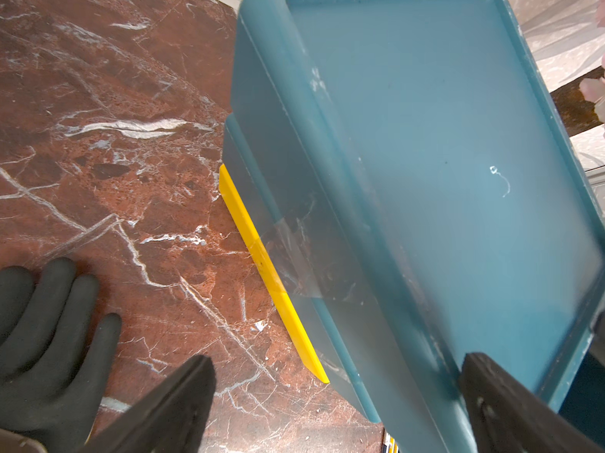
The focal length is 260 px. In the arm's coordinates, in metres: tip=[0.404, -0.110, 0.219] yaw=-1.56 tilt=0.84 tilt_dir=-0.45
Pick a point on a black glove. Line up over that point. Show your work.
Black glove: pixel (36, 391)
Going straight down, the gripper lands at: (250, 319)
Gap right in the picture ≈ -0.145 m
Gap up in the picture ≈ -0.036 m
Picture right, in the arm's axes = (cos(yaw), sin(yaw)) = (cos(-1.56), sin(-1.56)) = (0.011, -1.000)
Picture up, in the arm's axes = (-sin(yaw), cos(yaw)) = (1.000, 0.011)
Move = gap right · picture right + gap up · picture up = -0.145 · (0.011, -1.000) + (-0.036) · (1.000, 0.011) = (-0.038, 0.145) m
New position = tip + move = (0.404, -0.110) + (-0.038, 0.145) = (0.366, 0.035) m
Distance to move = √((-0.038)² + 0.145²) = 0.150 m
Lined up to begin with (within 0.02 m)? 0.150 ≥ 0.02, so no
